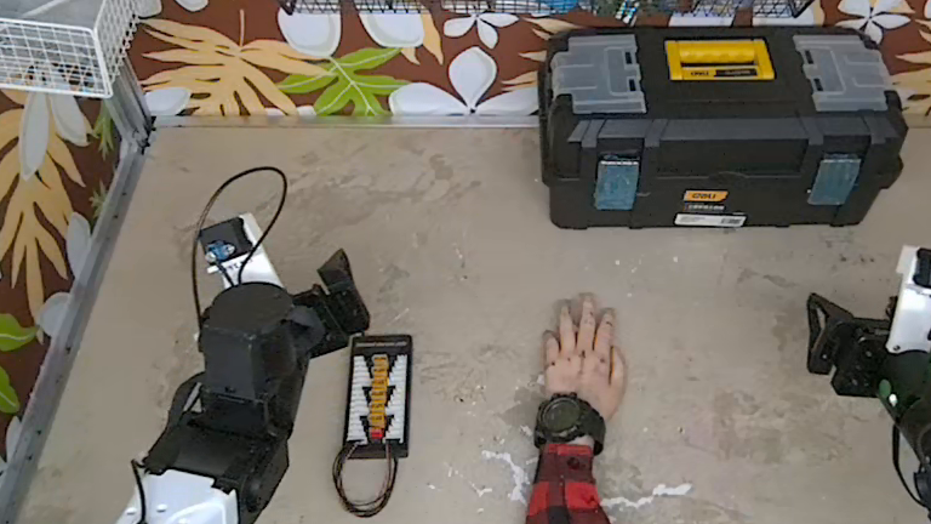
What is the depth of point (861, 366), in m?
0.758
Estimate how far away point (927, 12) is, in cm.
113.8
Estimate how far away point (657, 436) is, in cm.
94.6
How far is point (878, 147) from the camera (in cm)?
99.3
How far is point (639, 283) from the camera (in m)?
1.069
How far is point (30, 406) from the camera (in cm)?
101.3
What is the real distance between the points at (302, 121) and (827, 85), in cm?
71.2
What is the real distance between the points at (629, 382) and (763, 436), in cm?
15.1
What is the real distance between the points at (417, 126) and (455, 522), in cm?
56.6
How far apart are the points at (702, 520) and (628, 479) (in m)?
0.082
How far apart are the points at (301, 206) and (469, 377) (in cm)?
33.3
